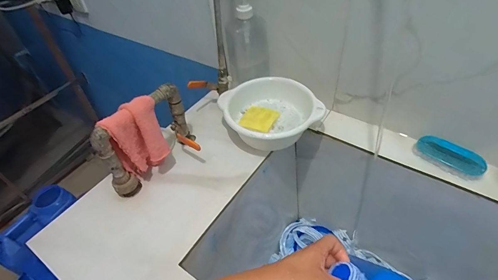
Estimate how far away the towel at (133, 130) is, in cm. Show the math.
Edges: (120, 105), (159, 163)
Real size ≈ 14.0 cm
Size in the image = √((159 - 120)² + (163 - 105)²) = 70 px
Focal length ≈ 290 px
Depth = focal length · real size / size in the image = 290 · 14.0 / 70 = 58.0 cm
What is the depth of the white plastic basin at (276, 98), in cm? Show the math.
Edges: (241, 139), (303, 84)
Real size ≈ 19.1 cm
Size in the image = √((303 - 241)² + (139 - 84)²) = 83 px
Depth = focal length · real size / size in the image = 290 · 19.1 / 83 = 66.7 cm
